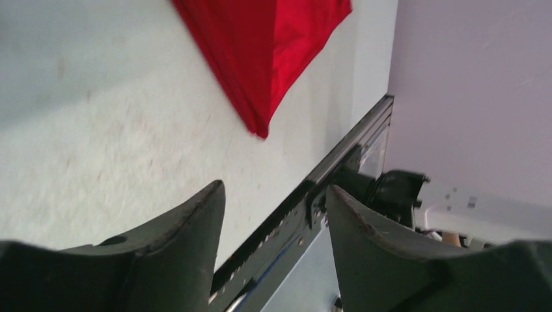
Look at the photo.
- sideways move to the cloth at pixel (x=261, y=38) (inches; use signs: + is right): -0.5
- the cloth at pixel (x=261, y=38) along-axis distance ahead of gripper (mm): 157
